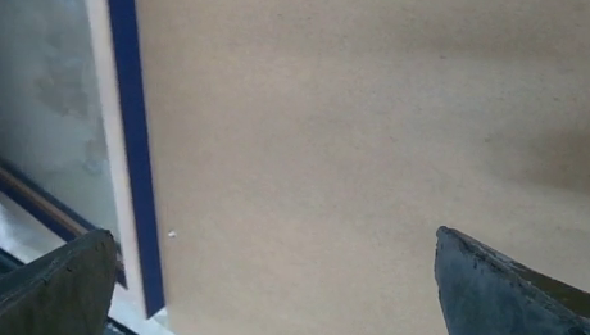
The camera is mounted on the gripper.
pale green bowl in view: Nope.
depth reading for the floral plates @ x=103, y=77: No floral plates visible.
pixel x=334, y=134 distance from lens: 205 mm.
